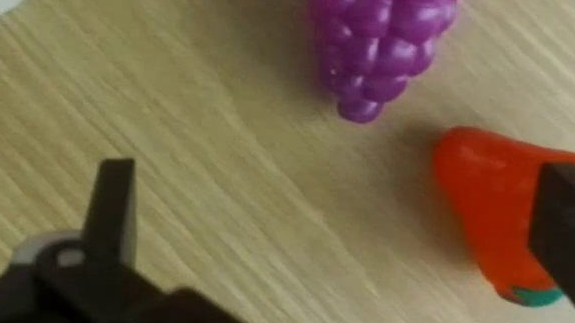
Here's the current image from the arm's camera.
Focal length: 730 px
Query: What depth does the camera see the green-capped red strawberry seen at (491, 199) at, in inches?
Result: Depth: 8.1 in.
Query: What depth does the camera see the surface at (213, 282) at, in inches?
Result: Depth: 8.5 in.
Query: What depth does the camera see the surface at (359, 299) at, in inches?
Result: Depth: 8.9 in.
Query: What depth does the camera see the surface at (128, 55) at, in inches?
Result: Depth: 8.2 in.
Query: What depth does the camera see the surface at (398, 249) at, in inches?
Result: Depth: 8.9 in.
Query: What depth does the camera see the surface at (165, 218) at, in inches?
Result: Depth: 8.4 in.
